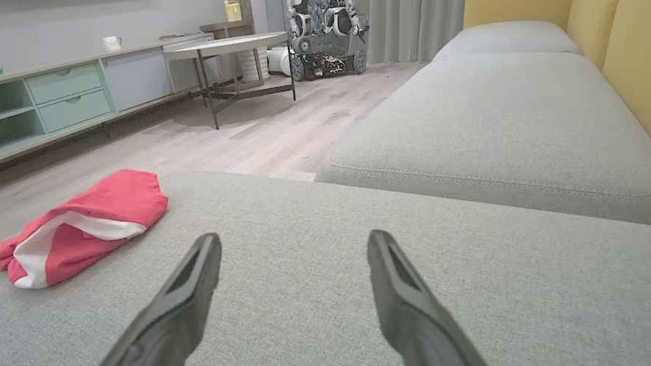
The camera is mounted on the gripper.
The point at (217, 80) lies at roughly three hundred eight centimetres from the camera.
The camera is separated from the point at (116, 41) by two hundred twenty-six centimetres.
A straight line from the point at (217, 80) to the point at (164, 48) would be sixty-seven centimetres long.
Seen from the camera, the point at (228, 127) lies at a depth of two hundred twenty-three centimetres.
